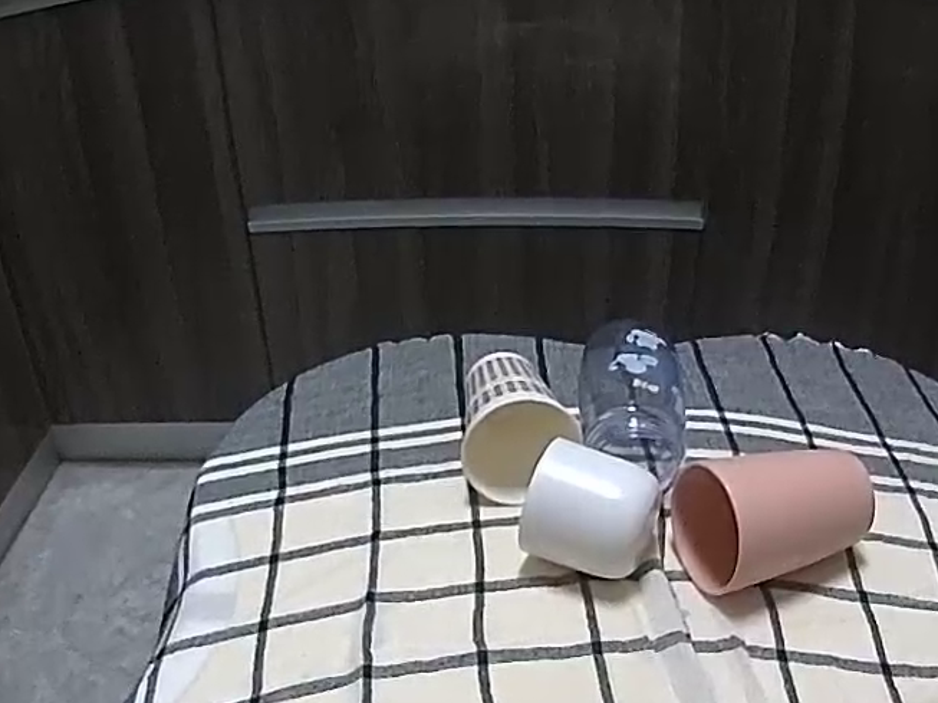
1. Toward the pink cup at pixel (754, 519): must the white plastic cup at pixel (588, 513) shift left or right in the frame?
right
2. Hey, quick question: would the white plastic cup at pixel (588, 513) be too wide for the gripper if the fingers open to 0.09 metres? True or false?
false
